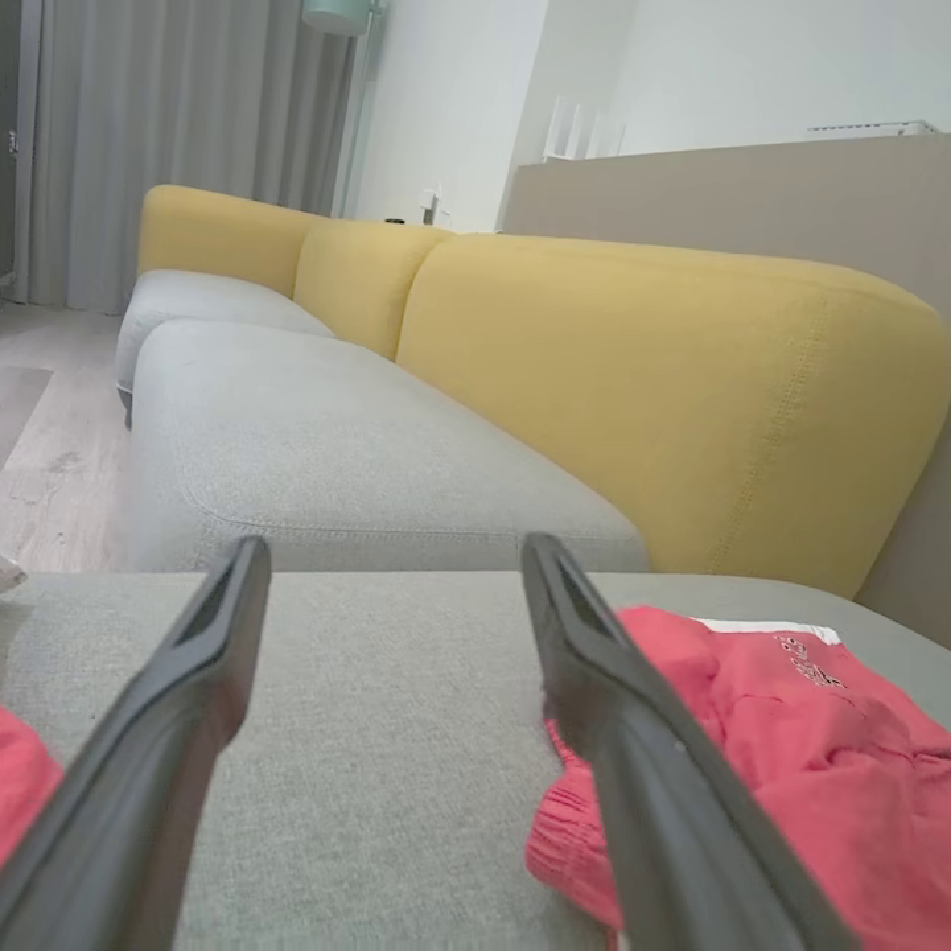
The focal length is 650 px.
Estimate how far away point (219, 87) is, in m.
2.952
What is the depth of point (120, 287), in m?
3.115
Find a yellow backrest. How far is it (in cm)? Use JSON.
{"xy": [728, 381], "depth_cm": 74.0}
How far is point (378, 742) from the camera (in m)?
0.268
